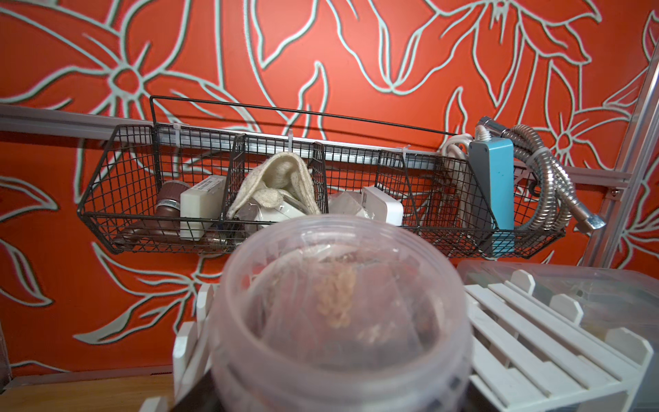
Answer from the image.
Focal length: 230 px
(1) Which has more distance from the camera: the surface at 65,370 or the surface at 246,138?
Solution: Farther: the surface at 65,370
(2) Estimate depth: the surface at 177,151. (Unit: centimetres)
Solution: Close to 36.0 cm.
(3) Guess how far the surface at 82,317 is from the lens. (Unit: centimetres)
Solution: 39.9 cm or so.
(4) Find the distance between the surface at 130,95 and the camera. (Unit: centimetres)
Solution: Somewhere near 33.4 cm.
